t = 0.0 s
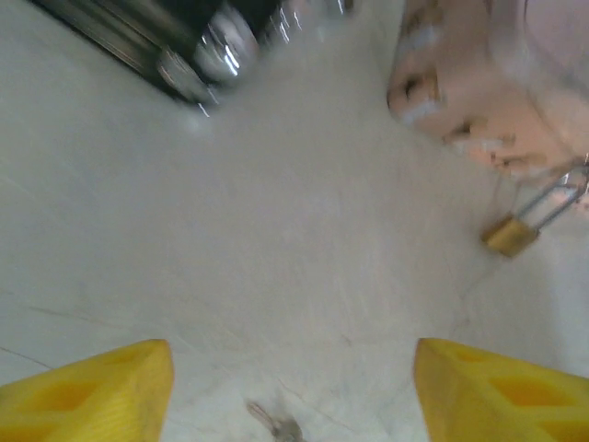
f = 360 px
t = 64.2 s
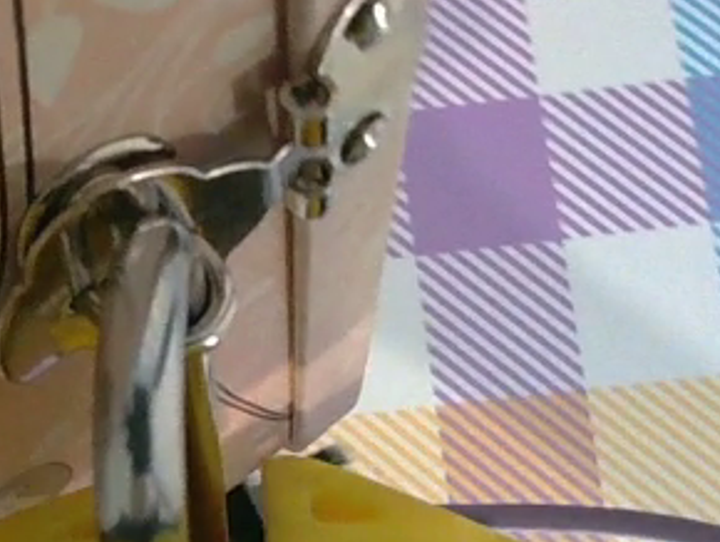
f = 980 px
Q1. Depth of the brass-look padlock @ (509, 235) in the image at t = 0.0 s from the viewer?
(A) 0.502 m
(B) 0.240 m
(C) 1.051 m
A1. B

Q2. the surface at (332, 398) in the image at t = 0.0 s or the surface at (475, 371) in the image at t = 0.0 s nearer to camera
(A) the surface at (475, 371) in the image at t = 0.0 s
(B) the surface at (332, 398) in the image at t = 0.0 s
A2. A

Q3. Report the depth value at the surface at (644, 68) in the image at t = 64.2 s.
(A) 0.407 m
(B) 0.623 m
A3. B

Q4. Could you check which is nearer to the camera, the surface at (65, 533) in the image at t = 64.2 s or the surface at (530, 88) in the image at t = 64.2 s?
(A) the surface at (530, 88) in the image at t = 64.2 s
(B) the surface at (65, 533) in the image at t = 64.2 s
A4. B

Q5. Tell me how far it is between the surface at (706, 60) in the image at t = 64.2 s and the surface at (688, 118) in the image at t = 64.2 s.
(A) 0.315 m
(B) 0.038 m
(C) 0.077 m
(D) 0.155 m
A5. B

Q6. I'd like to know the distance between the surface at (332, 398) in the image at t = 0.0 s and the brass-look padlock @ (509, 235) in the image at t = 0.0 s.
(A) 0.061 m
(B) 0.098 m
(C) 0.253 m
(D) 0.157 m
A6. D

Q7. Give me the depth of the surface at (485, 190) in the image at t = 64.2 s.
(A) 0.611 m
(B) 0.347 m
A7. A

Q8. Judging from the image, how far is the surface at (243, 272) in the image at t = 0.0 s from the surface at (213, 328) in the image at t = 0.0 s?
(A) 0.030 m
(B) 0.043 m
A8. A

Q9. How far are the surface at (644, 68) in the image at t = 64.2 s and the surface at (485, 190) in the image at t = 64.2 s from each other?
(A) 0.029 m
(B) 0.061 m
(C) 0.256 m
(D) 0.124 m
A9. D

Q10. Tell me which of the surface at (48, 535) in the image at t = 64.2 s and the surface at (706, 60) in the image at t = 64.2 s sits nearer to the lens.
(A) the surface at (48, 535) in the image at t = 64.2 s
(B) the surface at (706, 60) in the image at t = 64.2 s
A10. A

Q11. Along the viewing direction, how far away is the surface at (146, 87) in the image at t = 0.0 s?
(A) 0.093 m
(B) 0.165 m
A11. B

